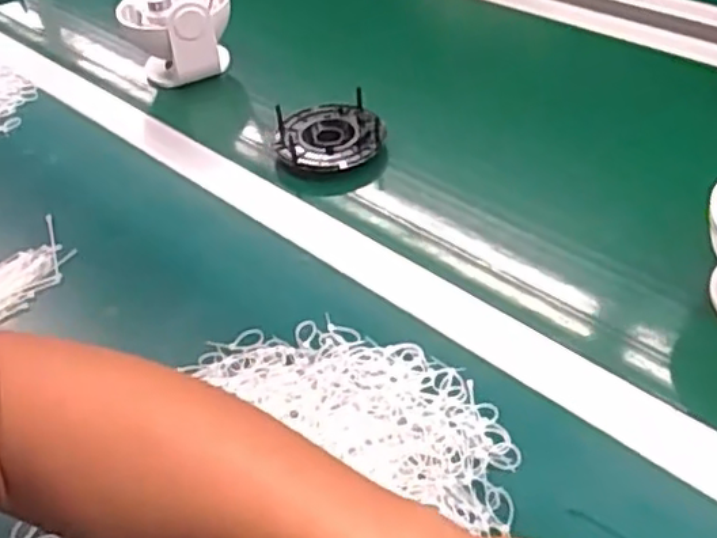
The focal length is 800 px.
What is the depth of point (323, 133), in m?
0.719
